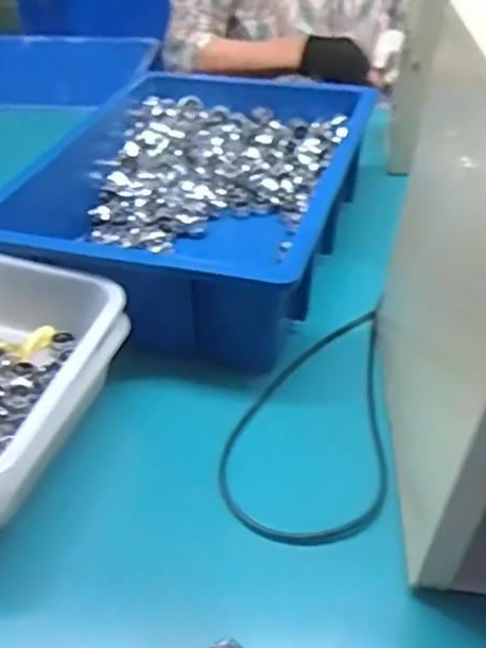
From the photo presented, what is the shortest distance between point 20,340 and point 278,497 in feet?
0.87

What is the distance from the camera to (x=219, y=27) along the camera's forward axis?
1.40 meters

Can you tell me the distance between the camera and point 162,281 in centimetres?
58.8

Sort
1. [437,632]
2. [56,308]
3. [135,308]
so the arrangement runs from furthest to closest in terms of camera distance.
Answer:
[56,308]
[135,308]
[437,632]

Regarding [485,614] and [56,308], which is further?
[56,308]

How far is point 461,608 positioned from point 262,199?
1.894 ft

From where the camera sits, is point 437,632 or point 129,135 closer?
point 437,632

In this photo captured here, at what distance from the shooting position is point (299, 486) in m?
0.53

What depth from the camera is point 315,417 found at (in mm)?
600

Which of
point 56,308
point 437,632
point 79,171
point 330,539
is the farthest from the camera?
point 79,171

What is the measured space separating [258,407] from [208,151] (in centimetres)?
44.9

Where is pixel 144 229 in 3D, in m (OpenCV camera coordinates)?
(-0.116, -0.110, 0.838)

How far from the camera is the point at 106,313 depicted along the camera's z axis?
57.7 centimetres

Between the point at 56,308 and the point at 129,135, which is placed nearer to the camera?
the point at 56,308

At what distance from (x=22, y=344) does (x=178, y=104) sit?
0.52 meters

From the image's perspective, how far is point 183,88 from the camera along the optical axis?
1.03m

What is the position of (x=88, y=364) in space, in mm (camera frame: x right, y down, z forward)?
(-119, 31, 537)

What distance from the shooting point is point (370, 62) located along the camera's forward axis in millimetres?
1297

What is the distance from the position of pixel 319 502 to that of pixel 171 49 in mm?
1082

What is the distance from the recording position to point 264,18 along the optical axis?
4.565ft

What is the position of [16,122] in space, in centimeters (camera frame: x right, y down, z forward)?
(-48.3, -42.6, 151.6)

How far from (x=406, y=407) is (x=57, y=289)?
0.33 m

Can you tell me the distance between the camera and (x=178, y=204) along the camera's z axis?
88.3 centimetres
